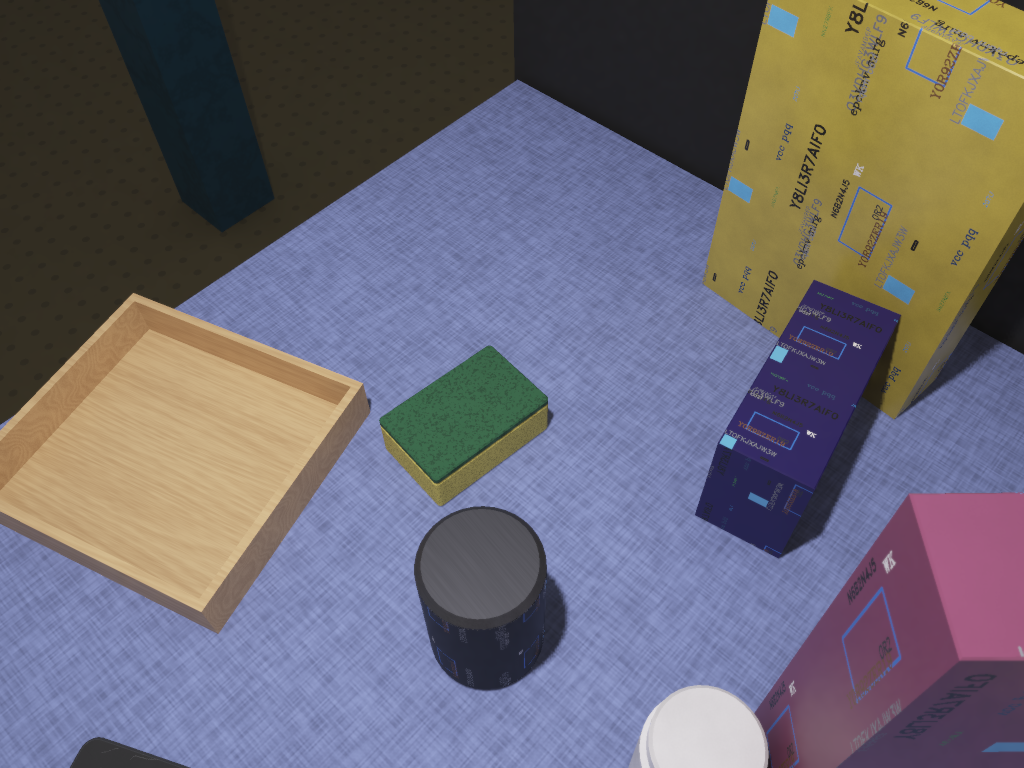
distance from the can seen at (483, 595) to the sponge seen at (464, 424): 6.9 inches
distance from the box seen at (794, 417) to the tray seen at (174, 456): 17.4 inches
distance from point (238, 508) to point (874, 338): 18.0 inches
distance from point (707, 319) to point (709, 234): 4.0 inches
